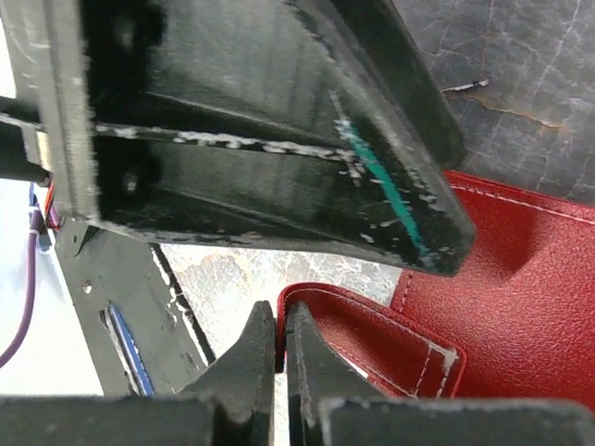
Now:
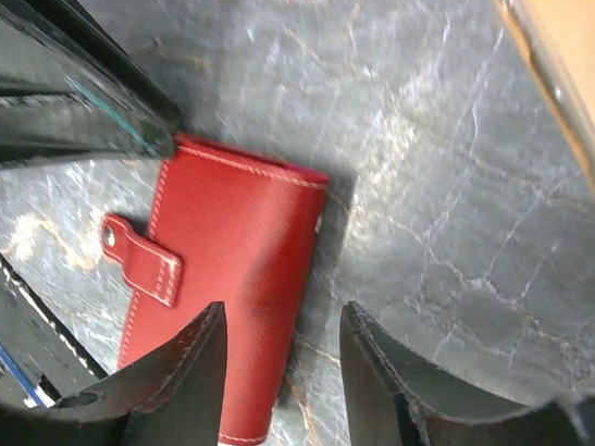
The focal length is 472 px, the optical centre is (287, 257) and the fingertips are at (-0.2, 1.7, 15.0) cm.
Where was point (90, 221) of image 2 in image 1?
[301, 274]
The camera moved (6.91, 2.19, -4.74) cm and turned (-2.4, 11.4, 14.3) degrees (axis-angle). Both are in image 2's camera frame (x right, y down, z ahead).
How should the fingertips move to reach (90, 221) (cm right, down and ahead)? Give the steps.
In image 1: (301, 274)
Lens distortion: small
Corrected for the turn = (301, 274) rotated by (2.4, -11.4, -14.3) degrees = (209, 262)
Shift in x = 209 - 90 = 119 px
Pixels from centre = 209 - 287 = -78 px
Depth = (focal length * move right - pixels from centre * move ahead) / shift = (472 * 6.91 - (-78) * (-4.74)) / 119 = (3261.52 - 369.72) / 119 = 2891.8 / 119 = 24.3 cm
Right of the camera = (x - centre x) * depth / focal length = (90 - 287) * 24.3 / 472 = -10.1 cm
Down from the camera = (y - centre y) * depth / focal length = (221 - 257) * 24.3 / 472 = -1.9 cm
From the fingertips = (right, down, depth) - fingertips = (-10.1, -1.9, 24.3) - (-0.2, 1.7, 15.0) = (-9.9, -3.6, 9.3) cm
Between the fingers? no
